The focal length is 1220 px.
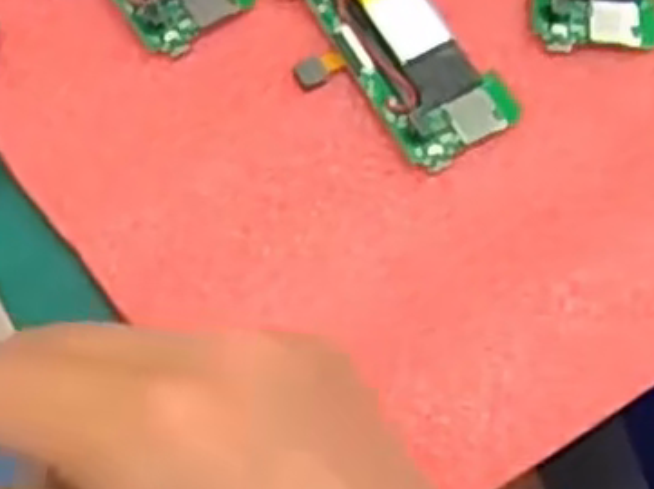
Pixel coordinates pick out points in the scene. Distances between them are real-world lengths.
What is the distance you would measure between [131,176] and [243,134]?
0.036 meters

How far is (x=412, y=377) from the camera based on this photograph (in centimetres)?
34.3

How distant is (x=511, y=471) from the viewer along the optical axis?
338 mm

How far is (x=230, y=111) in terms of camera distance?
0.367 metres

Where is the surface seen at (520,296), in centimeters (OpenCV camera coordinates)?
(5.4, 1.4, 35.6)

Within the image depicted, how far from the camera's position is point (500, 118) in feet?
1.207

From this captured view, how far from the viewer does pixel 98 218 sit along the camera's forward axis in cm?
35.3

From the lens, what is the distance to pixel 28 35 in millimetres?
370

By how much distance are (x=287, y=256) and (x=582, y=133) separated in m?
0.096

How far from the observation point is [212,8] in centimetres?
37.2

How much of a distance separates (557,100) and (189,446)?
191 mm

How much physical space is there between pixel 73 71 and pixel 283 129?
6.8 cm

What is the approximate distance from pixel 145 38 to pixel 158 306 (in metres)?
0.085

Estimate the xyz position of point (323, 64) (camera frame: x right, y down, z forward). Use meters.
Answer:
(-0.001, -0.055, 0.370)

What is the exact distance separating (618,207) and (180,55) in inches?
5.40

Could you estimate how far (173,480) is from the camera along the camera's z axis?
9.02 inches

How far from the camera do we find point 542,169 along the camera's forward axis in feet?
1.205

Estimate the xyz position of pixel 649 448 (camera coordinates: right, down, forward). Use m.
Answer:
(0.171, 0.108, 0.683)
